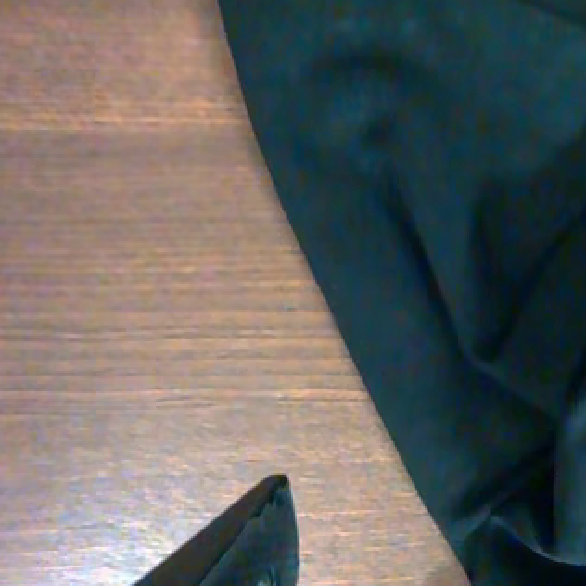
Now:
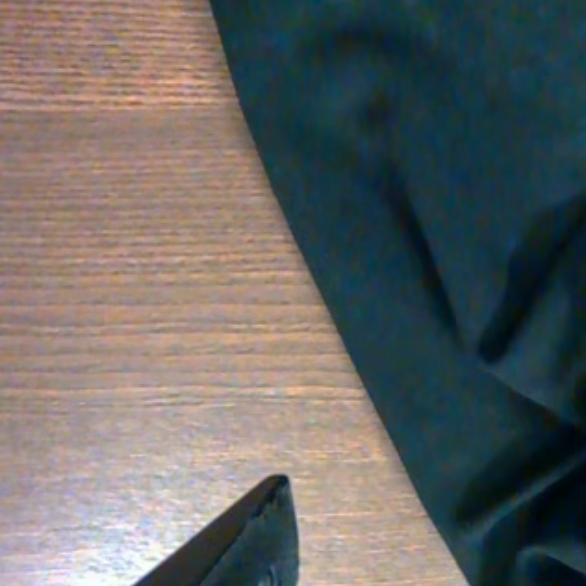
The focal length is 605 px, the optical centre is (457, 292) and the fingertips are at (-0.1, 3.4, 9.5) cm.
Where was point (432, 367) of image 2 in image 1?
[430, 370]
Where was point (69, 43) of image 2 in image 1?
[94, 69]
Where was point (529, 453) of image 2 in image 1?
[520, 450]
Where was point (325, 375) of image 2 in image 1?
[330, 378]
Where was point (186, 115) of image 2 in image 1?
[201, 135]
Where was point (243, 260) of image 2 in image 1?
[254, 270]
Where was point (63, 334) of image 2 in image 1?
[84, 340]
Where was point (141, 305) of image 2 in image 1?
[158, 312]
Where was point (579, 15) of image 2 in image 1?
[567, 42]
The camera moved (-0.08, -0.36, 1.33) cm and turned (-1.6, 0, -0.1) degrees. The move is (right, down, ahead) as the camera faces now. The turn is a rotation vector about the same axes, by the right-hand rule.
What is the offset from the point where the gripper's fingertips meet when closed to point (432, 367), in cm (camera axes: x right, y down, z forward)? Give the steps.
Same point in image 1: (430, 370)
Lens distortion: small
Corrected for the turn = (430, 370) rotated by (1.6, 0, 0.1) degrees = (430, 353)
Parallax in y = 353 − 367 = -14 px
Pixels from centre = 353 − 292 = 61 px
Depth = (focal length × move down − pixels from centre × move ahead) ÷ parallax = (605 × (-0.36) − 61 × 1.33) ÷ (-14) = (-217.8 − 81.13) ÷ (-14) = -298.93 ÷ (-14) = 21.4 cm
Right of the camera = (x − centre x) × depth ÷ focal length = (432 − 457) × 21.4 ÷ 605 = -0.9 cm
Down from the camera = (y − centre y) × depth ÷ focal length = (367 − 292) × 21.4 ÷ 605 = 2.7 cm
From the fingertips = (right, down, depth) − fingertips = (-0.9, 2.7, 21.4) − (-0.1, 3.4, 9.5) = (-0.8, -0.7, 11.9) cm
Between the fingers? no
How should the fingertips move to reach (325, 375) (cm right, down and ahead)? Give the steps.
Same point in image 1: (330, 378)
Lens distortion: small, but the shift is too small to rely on once the turn is undone
Estimated depth ≈ 22.0 cm
Right of the camera = (x − centre x) × depth ÷ focal length = (325 − 457) × 22.0 ÷ 605 = -4.8 cm
Down from the camera = (y − centre y) × depth ÷ focal length = (375 − 292) × 22.0 ÷ 605 = 3.0 cm
From the fingertips = (right, down, depth) − fingertips = (-4.8, 3.0, 22.0) − (-0.1, 3.4, 9.5) = (-4.7, -0.4, 12.5) cm
Between the fingers? no
